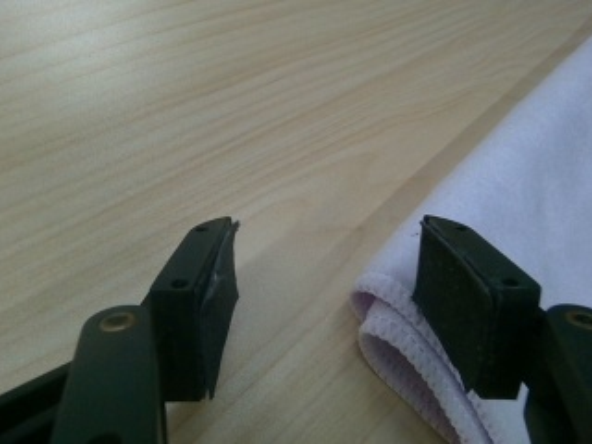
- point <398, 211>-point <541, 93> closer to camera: Point <398, 211>.
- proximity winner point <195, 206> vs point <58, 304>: Point <58, 304>.
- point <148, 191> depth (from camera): 0.14 metres.
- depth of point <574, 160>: 0.19 metres.
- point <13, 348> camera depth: 0.10 metres.
